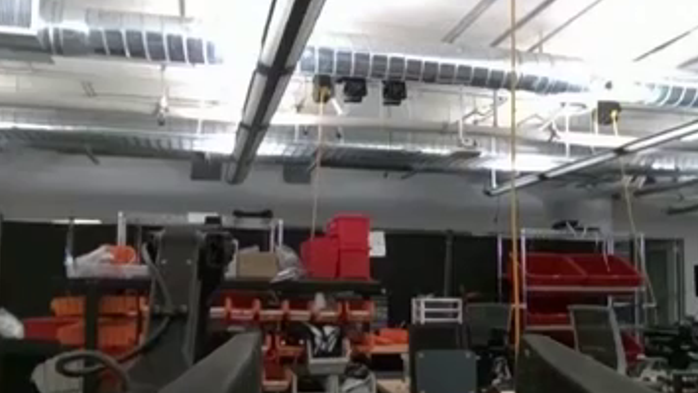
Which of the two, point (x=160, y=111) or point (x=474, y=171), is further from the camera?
point (x=474, y=171)
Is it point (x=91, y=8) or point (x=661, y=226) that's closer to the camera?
point (x=91, y=8)
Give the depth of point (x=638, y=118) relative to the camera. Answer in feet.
18.0
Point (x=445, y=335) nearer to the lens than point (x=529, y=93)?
yes
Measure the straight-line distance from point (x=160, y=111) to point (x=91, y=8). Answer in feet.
3.9
